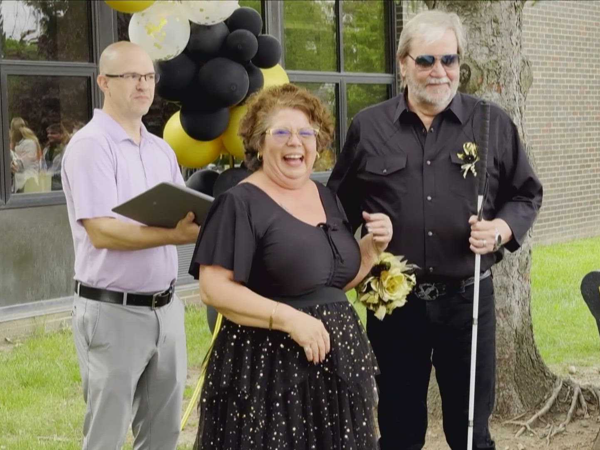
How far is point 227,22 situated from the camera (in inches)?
217

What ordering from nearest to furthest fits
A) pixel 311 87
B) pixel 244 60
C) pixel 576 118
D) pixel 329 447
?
pixel 329 447 → pixel 244 60 → pixel 311 87 → pixel 576 118

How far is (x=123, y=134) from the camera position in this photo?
161 inches

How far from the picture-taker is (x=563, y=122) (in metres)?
15.5

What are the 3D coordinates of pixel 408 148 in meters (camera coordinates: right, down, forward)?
(0.44, -0.31, 4.18)

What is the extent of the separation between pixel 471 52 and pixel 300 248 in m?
2.91

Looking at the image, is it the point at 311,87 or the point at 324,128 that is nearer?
the point at 324,128

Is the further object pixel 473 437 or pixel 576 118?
pixel 576 118

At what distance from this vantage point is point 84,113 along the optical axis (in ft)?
30.6

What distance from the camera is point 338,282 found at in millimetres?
3654

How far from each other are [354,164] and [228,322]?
1031mm

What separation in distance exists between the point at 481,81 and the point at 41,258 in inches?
183

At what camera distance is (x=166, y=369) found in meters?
4.23

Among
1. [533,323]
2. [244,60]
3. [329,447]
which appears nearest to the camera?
[329,447]

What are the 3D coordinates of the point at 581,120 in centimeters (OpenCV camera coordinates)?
(439, -163, 1591)

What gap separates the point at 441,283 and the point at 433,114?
69 cm

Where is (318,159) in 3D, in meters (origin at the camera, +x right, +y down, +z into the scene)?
(0.07, -0.25, 3.93)

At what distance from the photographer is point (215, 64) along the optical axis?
527 cm

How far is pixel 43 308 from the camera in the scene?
894 centimetres

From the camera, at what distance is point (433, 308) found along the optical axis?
4170 millimetres

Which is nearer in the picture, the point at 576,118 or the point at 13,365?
the point at 13,365

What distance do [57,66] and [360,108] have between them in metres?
4.26

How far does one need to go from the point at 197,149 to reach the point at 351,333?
93.6 inches
